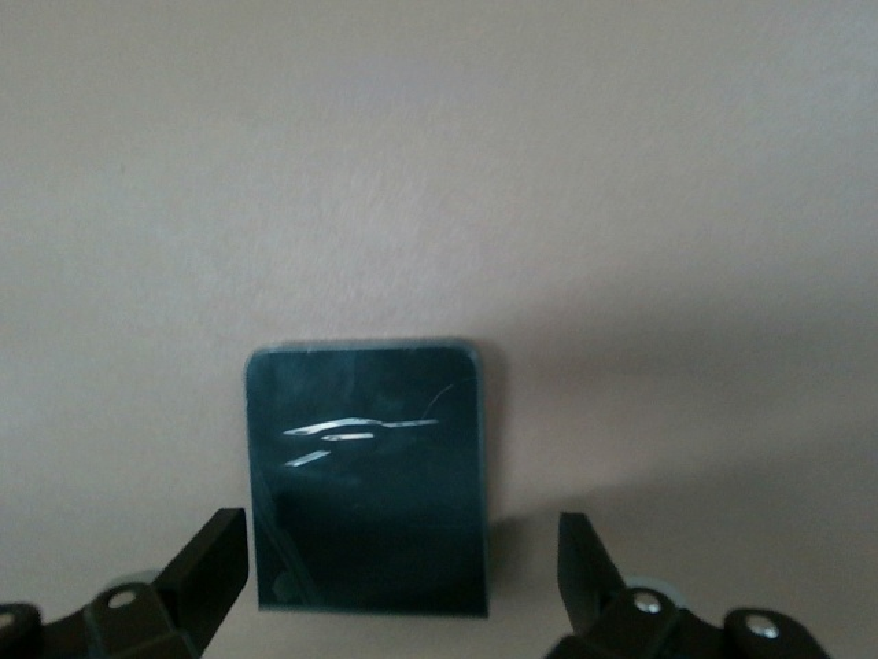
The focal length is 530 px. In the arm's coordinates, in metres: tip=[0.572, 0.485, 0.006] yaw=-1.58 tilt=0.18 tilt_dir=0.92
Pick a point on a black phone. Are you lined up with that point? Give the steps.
Black phone: at (368, 474)
Spot straight below the gripper: (407, 524)
Error right in the image ≈ -0.012 m
Error up in the image ≈ 0.015 m
Image right, in the arm's axes = (cos(yaw), sin(yaw)) = (cos(-1.58), sin(-1.58)) = (-0.009, -1.000)
Image up, in the arm's axes = (-sin(yaw), cos(yaw)) = (1.000, -0.009)
Move = error right × image right + error up × image up = -0.012 × (-0.009, -1.000) + 0.015 × (1.000, -0.009) = (0.015, 0.012) m
Target = tip + move = (0.572, 0.485) + (0.015, 0.012) = (0.587, 0.497) m
Length of the move = √(0.015² + 0.012²) = 0.019 m
Lined up (within 0.02 m)? 0.019 < 0.02, so yes
